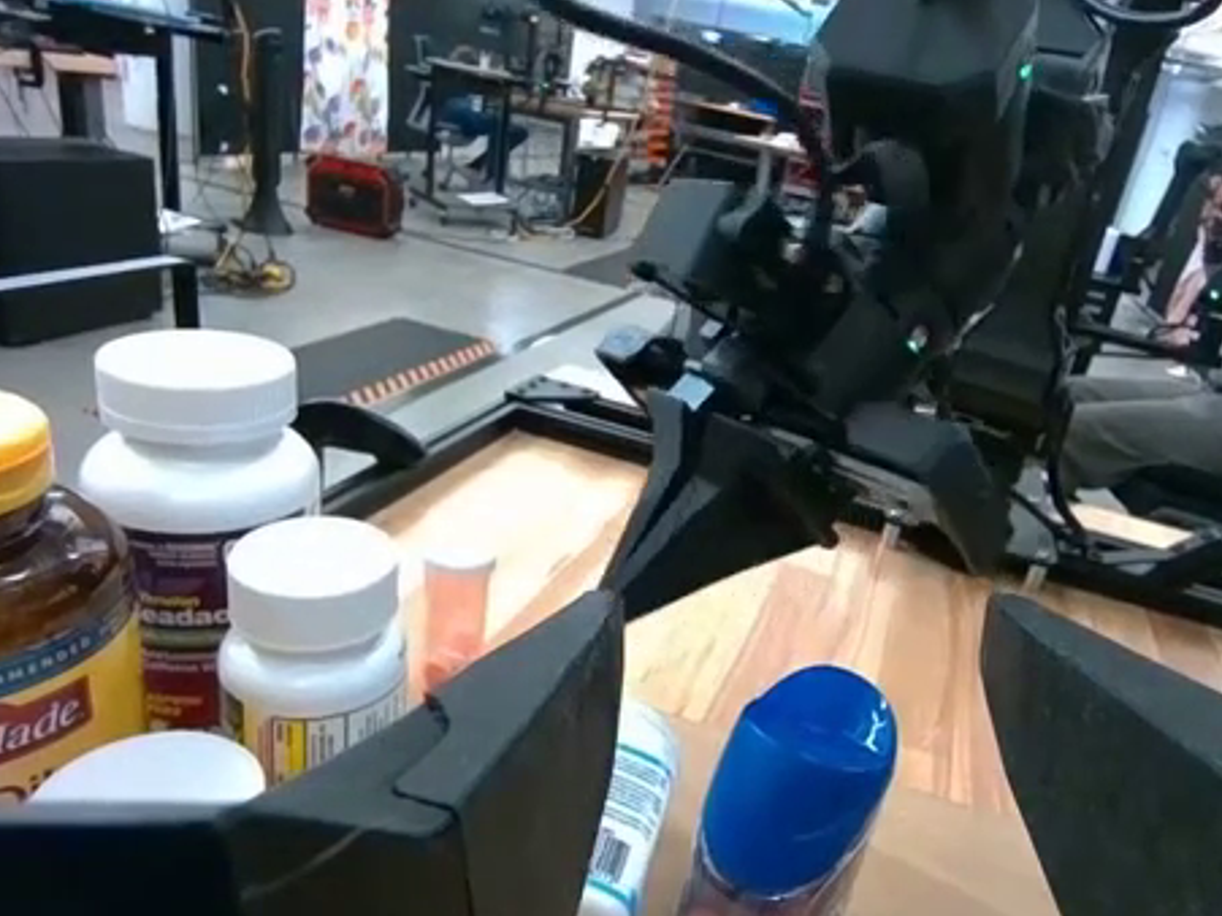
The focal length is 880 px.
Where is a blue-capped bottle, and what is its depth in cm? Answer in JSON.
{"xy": [808, 757], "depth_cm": 20.4}
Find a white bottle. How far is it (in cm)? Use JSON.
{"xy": [310, 662], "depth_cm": 23.2}
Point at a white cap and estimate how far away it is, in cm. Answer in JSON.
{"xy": [196, 383], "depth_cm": 24.0}
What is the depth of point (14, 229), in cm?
242.9
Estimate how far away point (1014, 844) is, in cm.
31.8
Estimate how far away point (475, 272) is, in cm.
433.9
